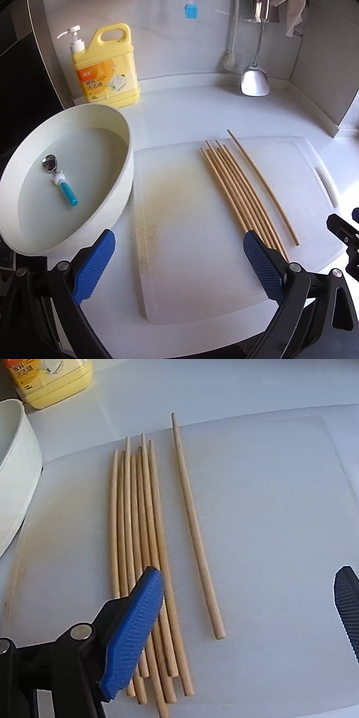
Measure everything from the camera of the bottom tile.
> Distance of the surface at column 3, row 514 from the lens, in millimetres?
283 millimetres
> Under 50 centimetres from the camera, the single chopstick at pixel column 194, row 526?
yes
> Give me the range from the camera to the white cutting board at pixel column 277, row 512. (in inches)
8.6 inches
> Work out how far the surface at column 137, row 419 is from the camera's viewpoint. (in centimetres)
34.7 centimetres
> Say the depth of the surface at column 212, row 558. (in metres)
0.218 metres
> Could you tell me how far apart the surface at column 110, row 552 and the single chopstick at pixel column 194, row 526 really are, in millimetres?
73 millimetres
